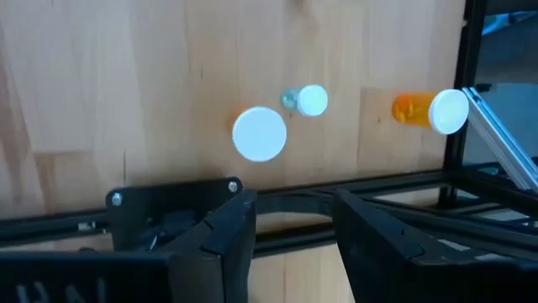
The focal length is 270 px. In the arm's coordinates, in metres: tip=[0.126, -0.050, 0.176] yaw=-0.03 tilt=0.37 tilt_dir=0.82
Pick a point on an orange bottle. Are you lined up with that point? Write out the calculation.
Orange bottle: pixel (260, 133)
Spot straight below the gripper: (238, 160)
Gap right in the image ≈ 0.009 m
Gap up in the image ≈ 0.027 m
Image right, in the arm's axes = (cos(yaw), sin(yaw)) = (cos(-0.03), sin(-0.03)) = (1.000, -0.030)
Image up, in the arm's axes = (-sin(yaw), cos(yaw)) = (0.030, 1.000)
Move = gap right × image right + gap up × image up = 0.009 × (1.000, -0.030) + 0.027 × (0.030, 1.000) = (0.010, 0.027) m
Target = tip + move = (0.126, -0.050) + (0.010, 0.027) = (0.136, -0.023) m
Distance to move = √(0.010² + 0.027²) = 0.029 m
Lined up (within 0.02 m)? 0.029 ≥ 0.02, so no
